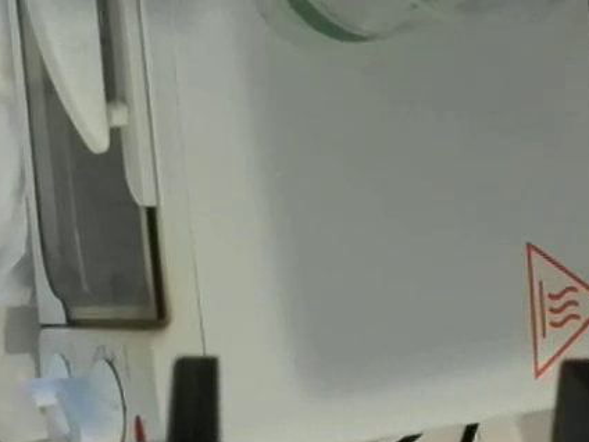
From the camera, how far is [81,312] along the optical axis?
459 millimetres

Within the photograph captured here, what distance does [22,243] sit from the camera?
0.53m

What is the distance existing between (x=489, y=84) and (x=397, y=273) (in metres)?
0.09

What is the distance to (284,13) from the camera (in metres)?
0.37

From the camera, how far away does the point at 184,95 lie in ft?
1.23

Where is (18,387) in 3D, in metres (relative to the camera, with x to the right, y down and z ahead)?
(-0.149, 0.089, 0.535)

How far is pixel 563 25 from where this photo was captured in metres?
0.46

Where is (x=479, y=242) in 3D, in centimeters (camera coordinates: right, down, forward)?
(7.6, 0.9, 42.9)

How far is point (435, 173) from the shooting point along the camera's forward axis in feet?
1.38

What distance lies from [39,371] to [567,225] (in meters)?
0.28

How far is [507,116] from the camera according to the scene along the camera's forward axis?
0.44m

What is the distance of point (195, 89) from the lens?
377 millimetres

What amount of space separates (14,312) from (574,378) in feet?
1.38

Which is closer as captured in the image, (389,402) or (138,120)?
(138,120)

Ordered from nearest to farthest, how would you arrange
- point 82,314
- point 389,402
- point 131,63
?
point 131,63
point 389,402
point 82,314

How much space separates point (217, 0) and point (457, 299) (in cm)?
15.3

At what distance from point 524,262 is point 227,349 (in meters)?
0.14

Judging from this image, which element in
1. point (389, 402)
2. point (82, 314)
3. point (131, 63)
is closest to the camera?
point (131, 63)

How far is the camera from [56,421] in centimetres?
49.0

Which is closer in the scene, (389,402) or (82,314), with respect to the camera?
(389,402)

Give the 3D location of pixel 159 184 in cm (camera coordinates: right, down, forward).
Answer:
(-4.9, -1.3, 36.8)

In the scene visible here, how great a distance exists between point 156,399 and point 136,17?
0.14m
